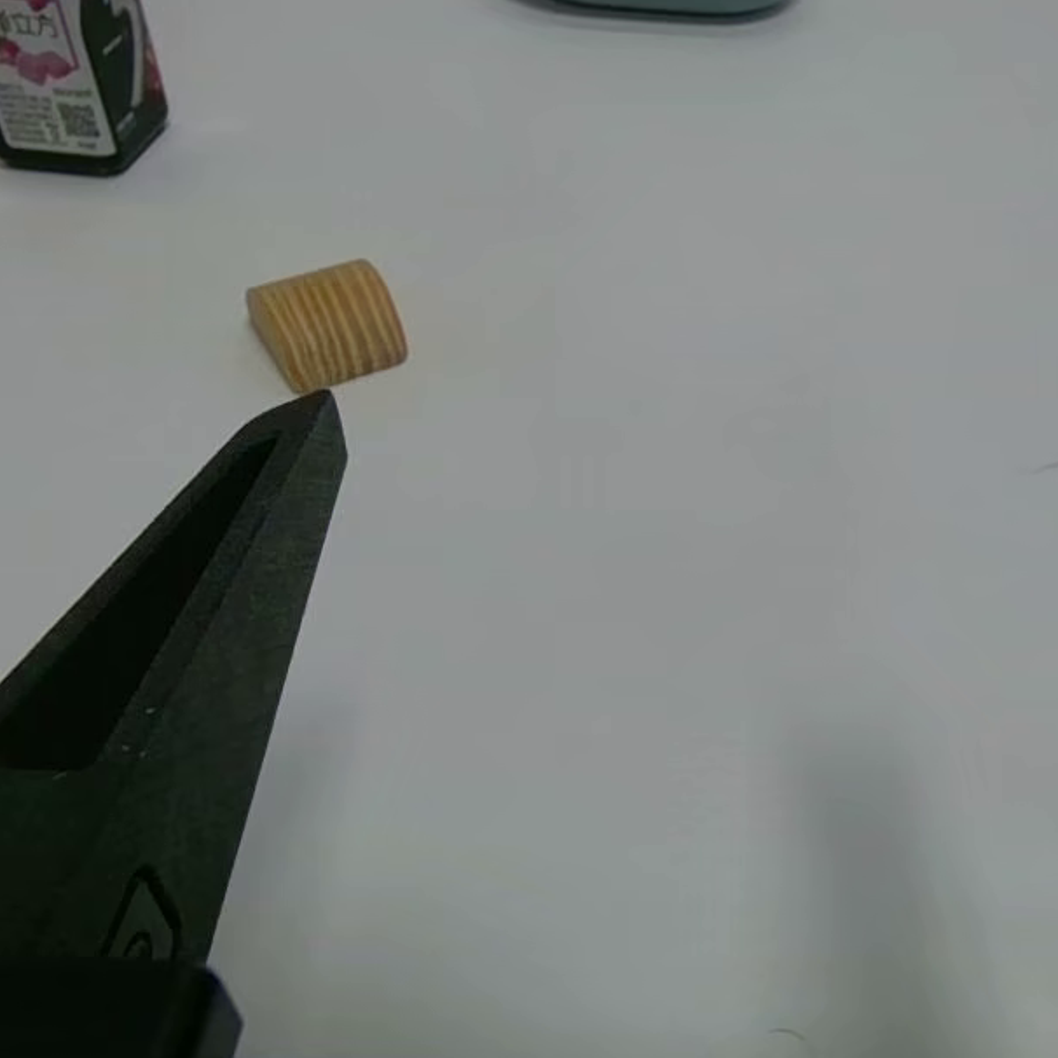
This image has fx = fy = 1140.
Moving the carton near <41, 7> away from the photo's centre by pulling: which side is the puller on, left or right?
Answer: left
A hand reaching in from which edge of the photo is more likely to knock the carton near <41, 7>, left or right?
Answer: left
